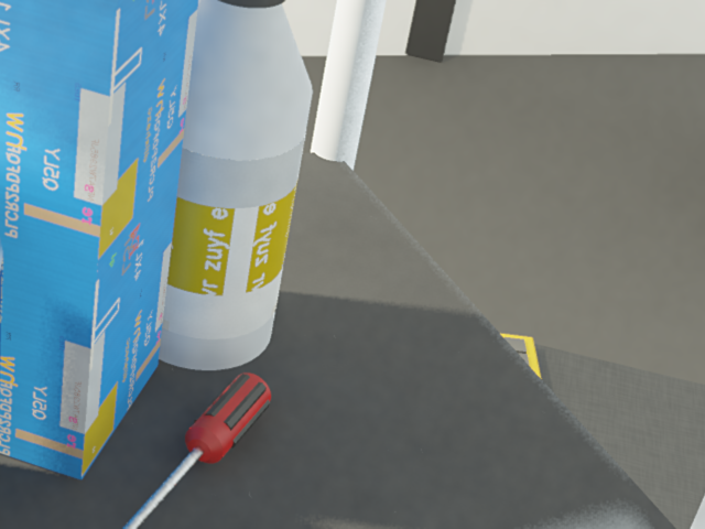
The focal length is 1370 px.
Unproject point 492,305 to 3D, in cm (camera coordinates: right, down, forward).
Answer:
(25.3, 7.4, 246.7)

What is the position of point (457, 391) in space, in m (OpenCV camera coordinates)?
(0.041, 0.049, 0.530)

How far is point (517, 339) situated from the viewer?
1088 mm

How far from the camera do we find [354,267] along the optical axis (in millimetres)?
587

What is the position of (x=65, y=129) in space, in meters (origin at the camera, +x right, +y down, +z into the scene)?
(-0.081, -0.038, 0.385)

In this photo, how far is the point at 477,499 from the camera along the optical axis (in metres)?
0.482

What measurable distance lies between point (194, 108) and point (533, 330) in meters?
2.015

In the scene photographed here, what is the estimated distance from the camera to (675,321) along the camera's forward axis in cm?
252.5

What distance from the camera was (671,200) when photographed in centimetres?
289.6

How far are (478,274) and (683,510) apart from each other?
1567 mm

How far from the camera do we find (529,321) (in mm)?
2447

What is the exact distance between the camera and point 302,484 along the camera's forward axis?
47.4 centimetres

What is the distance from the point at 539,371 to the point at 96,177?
0.718 metres

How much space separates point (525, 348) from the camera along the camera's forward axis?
1.080 m

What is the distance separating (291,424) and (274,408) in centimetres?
1.0

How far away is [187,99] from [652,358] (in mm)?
2059

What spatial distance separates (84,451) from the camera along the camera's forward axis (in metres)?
0.450

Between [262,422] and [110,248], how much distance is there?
0.362 ft
